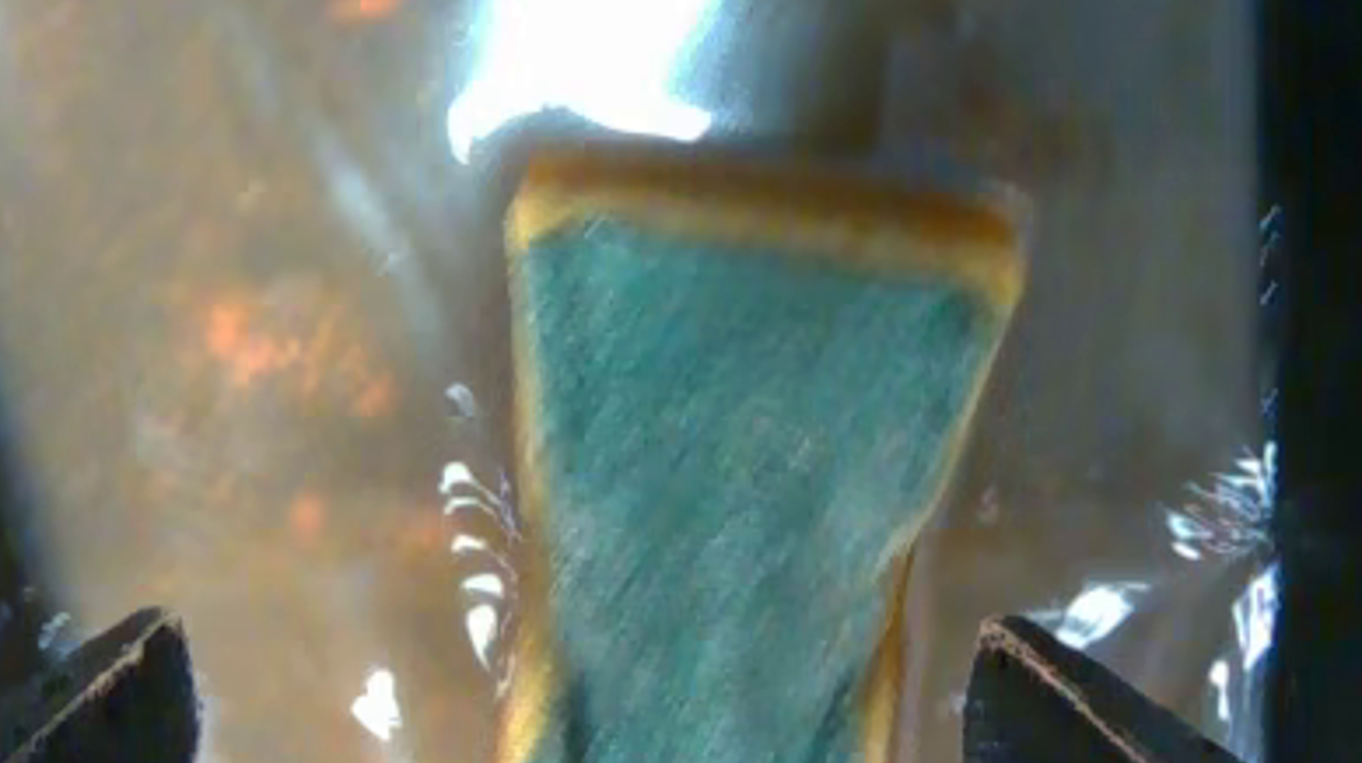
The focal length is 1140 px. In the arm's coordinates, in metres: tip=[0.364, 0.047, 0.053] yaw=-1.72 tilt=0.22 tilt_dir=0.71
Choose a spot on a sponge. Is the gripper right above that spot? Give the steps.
Sponge: at (775, 449)
Where the gripper would land: (648, 401)
Gap right in the picture ≈ 0.017 m
Gap up in the picture ≈ 0.003 m
Picture right, in the arm's axes = (cos(yaw), sin(yaw)) = (cos(-1.72), sin(-1.72)) = (-0.149, -0.989)
Picture up, in the arm's axes = (-sin(yaw), cos(yaw)) = (0.989, -0.149)
Move = gap right * picture right + gap up * picture up = 0.017 * (-0.149, -0.989) + 0.003 * (0.989, -0.149) = (0.000, -0.017) m
Target = tip + move = (0.364, 0.047) + (0.000, -0.017) = (0.364, 0.030) m
Length of the move = sqrt(0.000^2 + (-0.017)^2) = 0.017 m
Lined up (within 0.02 m)? 0.017 < 0.02, so yes
